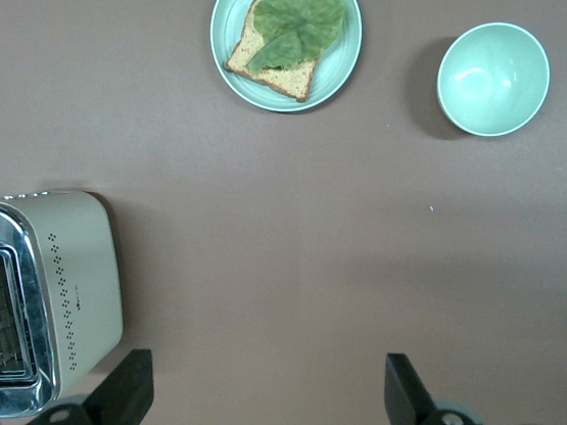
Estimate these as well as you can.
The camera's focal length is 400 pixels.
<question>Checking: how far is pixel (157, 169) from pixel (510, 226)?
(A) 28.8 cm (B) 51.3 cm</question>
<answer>B</answer>
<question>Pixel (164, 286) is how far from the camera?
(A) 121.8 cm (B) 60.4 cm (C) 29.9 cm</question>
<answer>B</answer>
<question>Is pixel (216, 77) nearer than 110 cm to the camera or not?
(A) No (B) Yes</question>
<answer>B</answer>
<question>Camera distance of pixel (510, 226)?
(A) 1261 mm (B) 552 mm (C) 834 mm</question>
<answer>B</answer>
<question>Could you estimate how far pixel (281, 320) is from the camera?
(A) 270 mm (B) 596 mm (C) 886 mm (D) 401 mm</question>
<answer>B</answer>
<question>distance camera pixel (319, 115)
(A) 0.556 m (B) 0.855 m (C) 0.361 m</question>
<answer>A</answer>
